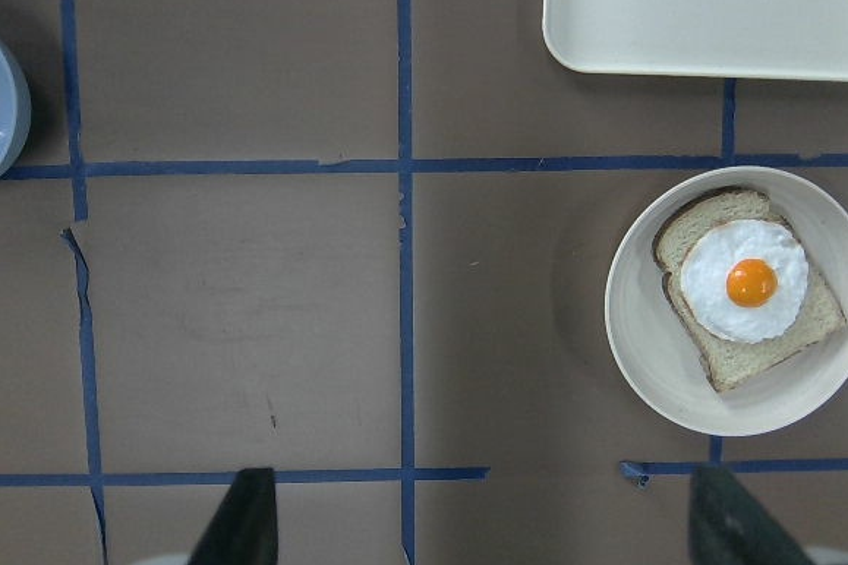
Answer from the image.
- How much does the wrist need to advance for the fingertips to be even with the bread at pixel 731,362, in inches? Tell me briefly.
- Close to 13.3 in.
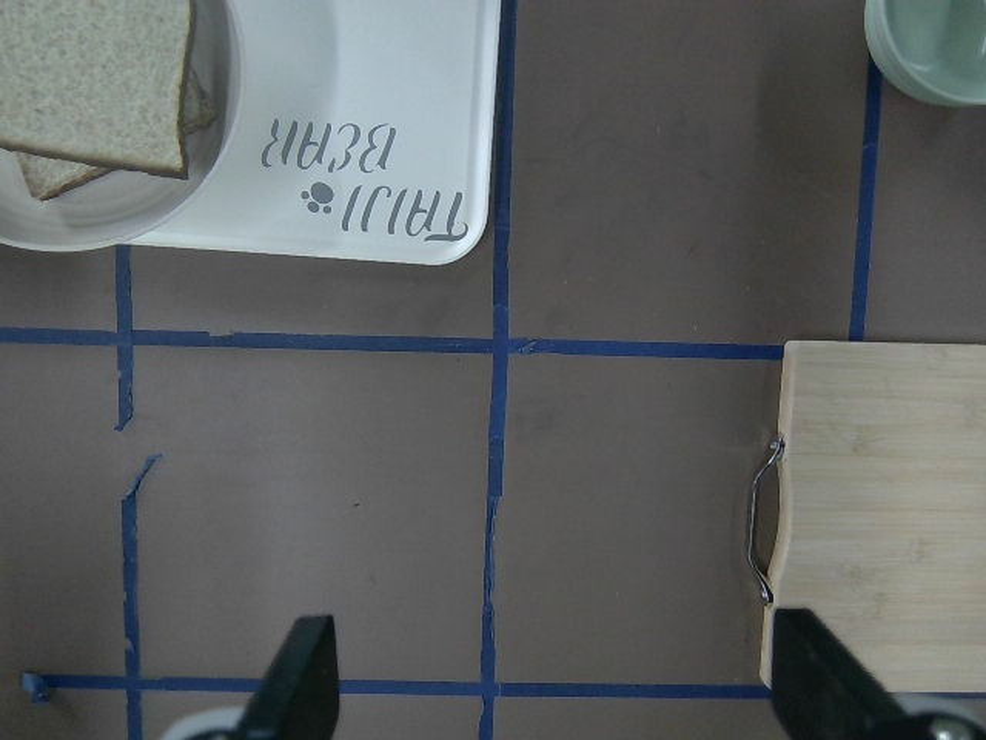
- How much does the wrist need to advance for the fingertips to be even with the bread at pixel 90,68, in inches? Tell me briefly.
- Close to 8.7 in.
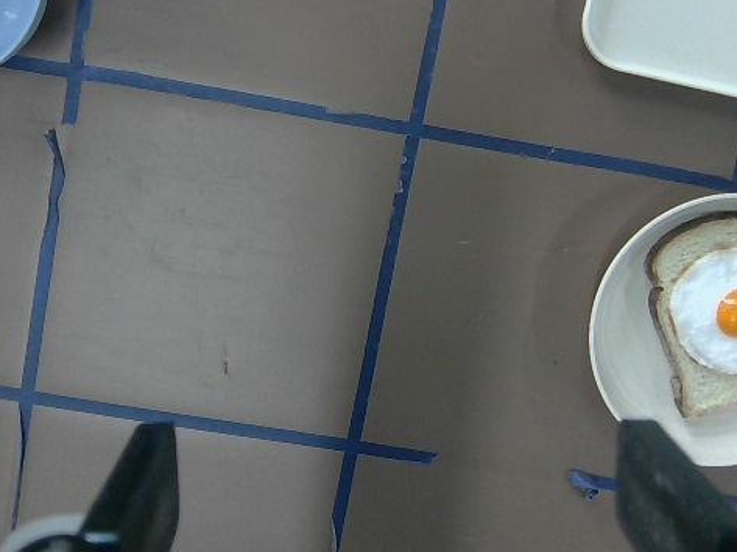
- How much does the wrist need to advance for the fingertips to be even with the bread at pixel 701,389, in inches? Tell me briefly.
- Close to 13.4 in.
